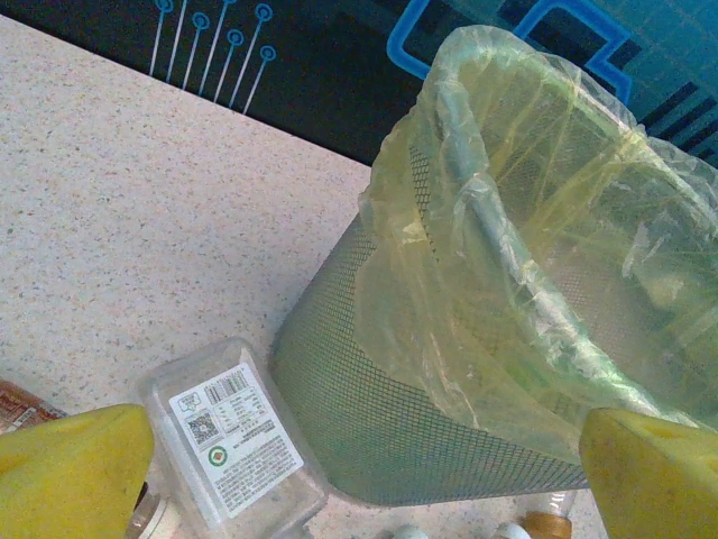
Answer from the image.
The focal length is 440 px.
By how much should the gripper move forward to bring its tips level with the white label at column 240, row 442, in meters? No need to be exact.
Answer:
roughly 0.14 meters
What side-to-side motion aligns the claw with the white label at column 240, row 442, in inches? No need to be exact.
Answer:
3 inches to the left
